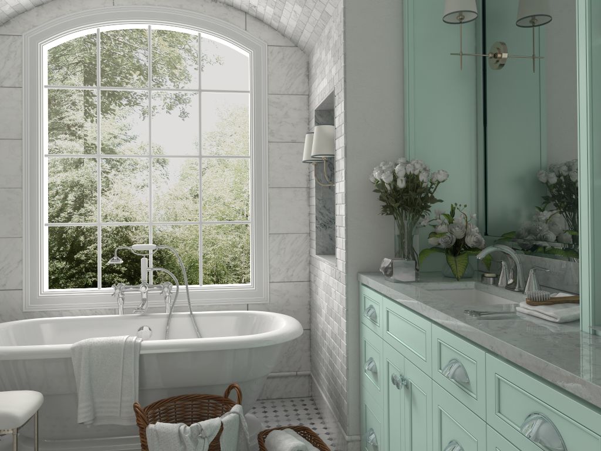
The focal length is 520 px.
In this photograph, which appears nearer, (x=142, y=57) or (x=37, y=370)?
(x=37, y=370)

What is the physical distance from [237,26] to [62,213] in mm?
5994

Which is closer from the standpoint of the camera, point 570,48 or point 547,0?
point 570,48

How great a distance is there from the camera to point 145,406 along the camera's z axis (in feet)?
10.0

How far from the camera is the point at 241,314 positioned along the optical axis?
149 inches

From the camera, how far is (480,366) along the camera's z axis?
1.58 meters

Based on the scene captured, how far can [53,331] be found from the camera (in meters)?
3.60

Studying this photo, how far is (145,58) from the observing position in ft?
29.4

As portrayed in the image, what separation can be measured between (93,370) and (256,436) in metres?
1.13

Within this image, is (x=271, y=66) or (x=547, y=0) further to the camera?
(x=271, y=66)

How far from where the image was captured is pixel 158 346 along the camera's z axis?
2.93m

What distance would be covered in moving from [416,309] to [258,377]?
1.47m

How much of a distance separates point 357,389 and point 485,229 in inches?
46.3

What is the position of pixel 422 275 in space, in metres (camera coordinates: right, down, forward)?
(0.67, 0.39, 2.87)

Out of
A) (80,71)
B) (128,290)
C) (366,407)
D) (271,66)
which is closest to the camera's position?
(366,407)

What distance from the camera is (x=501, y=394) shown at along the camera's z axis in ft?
4.85

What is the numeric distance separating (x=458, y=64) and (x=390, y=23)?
18.5 inches

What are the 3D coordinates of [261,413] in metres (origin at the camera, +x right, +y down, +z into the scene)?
(-0.29, 1.55, 3.84)

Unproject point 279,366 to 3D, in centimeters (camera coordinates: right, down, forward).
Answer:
(-17, 129, 414)

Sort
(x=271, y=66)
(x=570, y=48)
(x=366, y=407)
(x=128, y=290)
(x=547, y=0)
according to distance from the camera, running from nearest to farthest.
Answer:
(x=570, y=48)
(x=547, y=0)
(x=366, y=407)
(x=128, y=290)
(x=271, y=66)

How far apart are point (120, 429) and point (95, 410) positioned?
12.7 inches

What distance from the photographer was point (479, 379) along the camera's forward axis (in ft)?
5.23

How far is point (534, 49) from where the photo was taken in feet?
8.23
